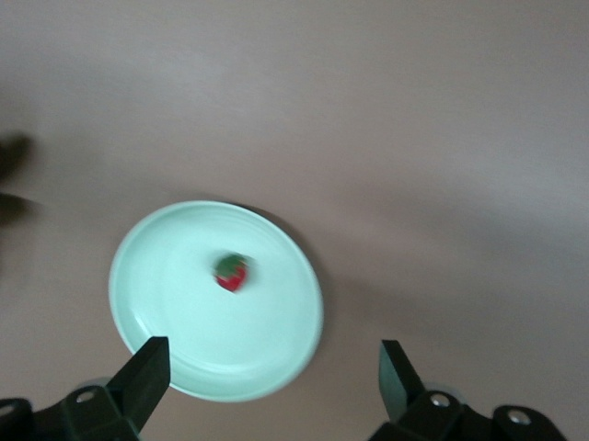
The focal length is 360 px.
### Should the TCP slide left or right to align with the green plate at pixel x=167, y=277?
Left.

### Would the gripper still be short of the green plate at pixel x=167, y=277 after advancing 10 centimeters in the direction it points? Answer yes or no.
Yes.

